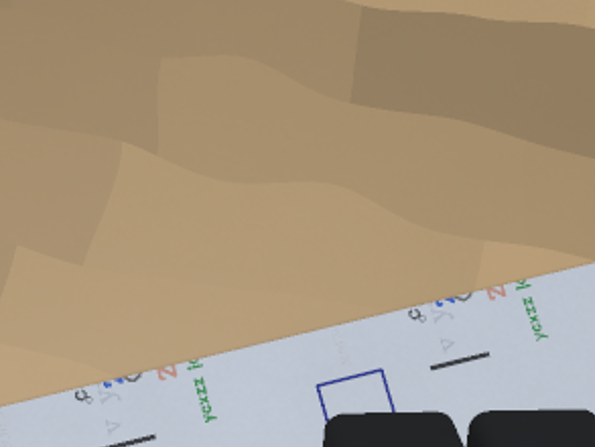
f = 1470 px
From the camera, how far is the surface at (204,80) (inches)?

It's 9.1 in away.

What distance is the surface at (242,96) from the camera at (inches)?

I'd estimate 9.1 in.

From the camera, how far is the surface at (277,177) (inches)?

That's 9.0 in.

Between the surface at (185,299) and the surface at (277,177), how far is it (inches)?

1.0 in

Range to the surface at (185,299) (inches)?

The depth is 8.8 in.

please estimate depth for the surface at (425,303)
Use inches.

Roughly 9.0 in from the viewpoint.

